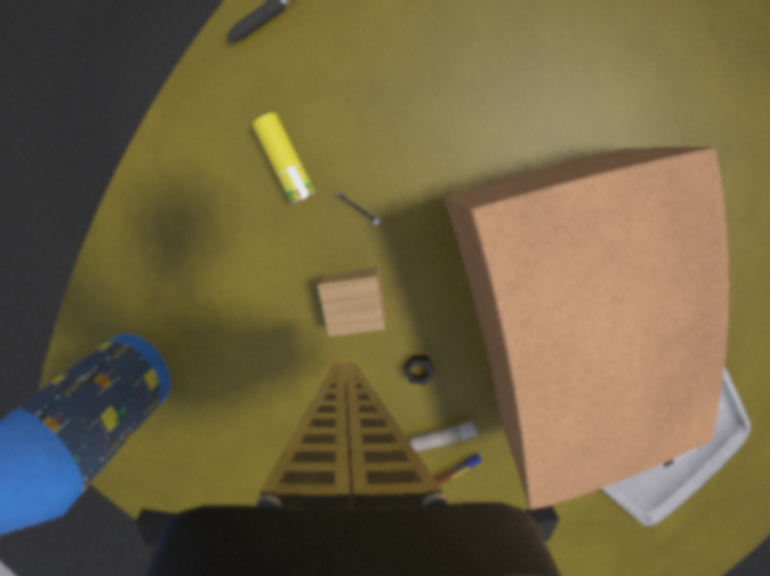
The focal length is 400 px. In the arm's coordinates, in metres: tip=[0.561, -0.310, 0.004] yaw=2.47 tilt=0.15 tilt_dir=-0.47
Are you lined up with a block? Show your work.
Block: pixel (352, 301)
Spot straight below the gripper: (358, 325)
Error right in the picture ≈ -0.003 m
Error up in the picture ≈ 0.014 m
Picture right, in the arm's axes = (cos(yaw), sin(yaw)) = (cos(2.47), sin(2.47)) = (-0.783, 0.622)
Picture up, in the arm's axes = (-sin(yaw), cos(yaw)) = (-0.622, -0.783)
Move = error right * picture right + error up * picture up = -0.003 * (-0.783, 0.622) + 0.014 * (-0.622, -0.783) = (-0.006, -0.013) m
Target = tip + move = (0.561, -0.310) + (-0.006, -0.013) = (0.555, -0.323) m
Distance to move = sqrt((-0.006)^2 + (-0.013)^2) = 0.014 m
Lined up (within 0.02 m)? 0.014 < 0.02, so yes
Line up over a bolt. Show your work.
Bolt: pixel (359, 209)
Spot straight below the gripper: (358, 325)
Error right in the picture ≈ -0.002 m
Error up in the picture ≈ 0.060 m
Picture right, in the arm's axes = (cos(yaw), sin(yaw)) = (cos(2.47), sin(2.47)) = (-0.783, 0.622)
Picture up, in the arm's axes = (-sin(yaw), cos(yaw)) = (-0.622, -0.783)
Move = error right * picture right + error up * picture up = -0.002 * (-0.783, 0.622) + 0.060 * (-0.622, -0.783) = (-0.036, -0.048) m
Target = tip + move = (0.561, -0.310) + (-0.036, -0.048) = (0.525, -0.358) m
Distance to move = sqrt((-0.036)^2 + (-0.048)^2) = 0.060 m
Lined up before the move (within 0.02 m)? 0.060 >= 0.02, so no
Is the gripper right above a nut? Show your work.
Nut: pixel (419, 375)
Spot straight below the gripper: (358, 325)
Error right in the picture ≈ 0.036 m
Error up in the picture ≈ -0.039 m
Picture right, in the arm's axes = (cos(yaw), sin(yaw)) = (cos(2.47), sin(2.47)) = (-0.783, 0.622)
Picture up, in the arm's axes = (-sin(yaw), cos(yaw)) = (-0.622, -0.783)
Move = error right * picture right + error up * picture up = 0.036 * (-0.783, 0.622) + (-0.039) * (-0.622, -0.783) = (-0.004, 0.053) m
Target = tip + move = (0.561, -0.310) + (-0.004, 0.053) = (0.557, -0.257) m
Distance to move = sqrt((-0.004)^2 + 0.053^2) = 0.053 m
Lined up (within 0.02 m)? 0.053 >= 0.02, so no
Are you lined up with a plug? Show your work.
Plug: pixel (256, 19)
Spot straight below the gripper: (358, 325)
Error right in the picture ≈ -0.057 m
Error up in the picture ≈ 0.170 m
Picture right, in the arm's axes = (cos(yaw), sin(yaw)) = (cos(2.47), sin(2.47)) = (-0.783, 0.622)
Picture up, in the arm's axes = (-sin(yaw), cos(yaw)) = (-0.622, -0.783)
Move = error right * picture right + error up * picture up = -0.057 * (-0.783, 0.622) + 0.170 * (-0.622, -0.783) = (-0.061, -0.169) m
Target = tip + move = (0.561, -0.310) + (-0.061, -0.169) = (0.500, -0.479) m
Distance to move = sqrt((-0.061)^2 + (-0.169)^2) = 0.180 m
Lined up (within 0.02 m)? 0.180 >= 0.02, so no
